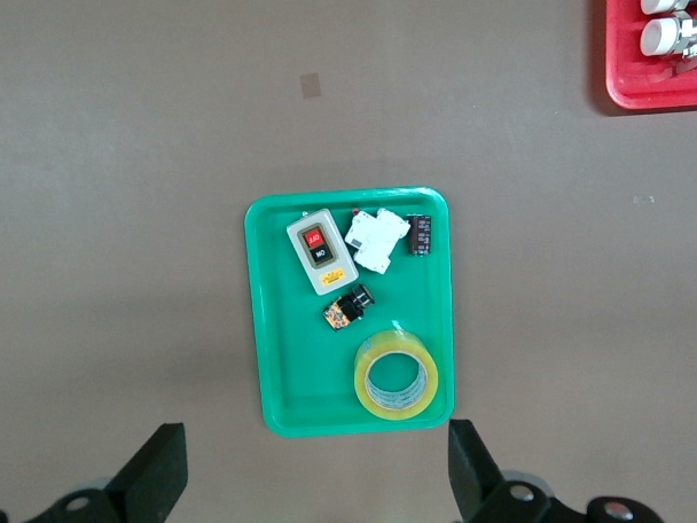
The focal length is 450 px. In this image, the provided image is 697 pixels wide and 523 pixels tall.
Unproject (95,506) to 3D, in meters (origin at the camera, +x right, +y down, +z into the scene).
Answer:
(-0.059, 0.057, 0.102)

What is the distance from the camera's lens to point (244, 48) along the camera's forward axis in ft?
1.85

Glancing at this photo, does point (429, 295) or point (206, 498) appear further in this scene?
point (206, 498)

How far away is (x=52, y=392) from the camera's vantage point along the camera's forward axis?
0.63 metres

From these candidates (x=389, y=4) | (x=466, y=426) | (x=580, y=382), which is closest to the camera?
(x=466, y=426)

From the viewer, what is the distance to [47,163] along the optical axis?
58.1 cm

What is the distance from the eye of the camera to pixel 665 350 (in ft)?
2.08

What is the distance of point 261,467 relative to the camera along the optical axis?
65.0cm

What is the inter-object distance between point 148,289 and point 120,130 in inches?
8.42

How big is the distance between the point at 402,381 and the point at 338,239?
0.761 ft

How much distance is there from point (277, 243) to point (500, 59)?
1.240 feet

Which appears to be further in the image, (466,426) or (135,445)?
(135,445)

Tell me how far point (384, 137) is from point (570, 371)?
424mm

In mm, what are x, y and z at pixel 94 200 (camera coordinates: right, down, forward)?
(-339, -82, 589)

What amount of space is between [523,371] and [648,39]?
1.516ft

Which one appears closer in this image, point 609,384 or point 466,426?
point 466,426

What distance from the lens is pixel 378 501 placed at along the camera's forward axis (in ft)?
2.17

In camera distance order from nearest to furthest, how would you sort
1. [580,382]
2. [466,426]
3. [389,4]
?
[466,426] → [389,4] → [580,382]

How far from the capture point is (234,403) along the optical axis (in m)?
0.63

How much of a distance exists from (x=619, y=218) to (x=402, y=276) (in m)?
0.31

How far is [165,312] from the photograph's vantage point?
2.010 feet

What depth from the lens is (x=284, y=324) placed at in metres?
0.62

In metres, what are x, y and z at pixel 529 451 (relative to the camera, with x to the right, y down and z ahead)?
(0.267, 0.281, 0.654)
